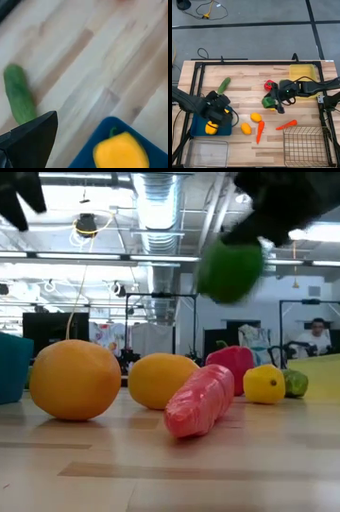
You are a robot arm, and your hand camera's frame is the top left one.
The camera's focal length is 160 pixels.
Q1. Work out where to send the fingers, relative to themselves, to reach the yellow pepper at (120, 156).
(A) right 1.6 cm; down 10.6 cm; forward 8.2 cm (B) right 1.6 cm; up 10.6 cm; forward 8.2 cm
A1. (A) right 1.6 cm; down 10.6 cm; forward 8.2 cm

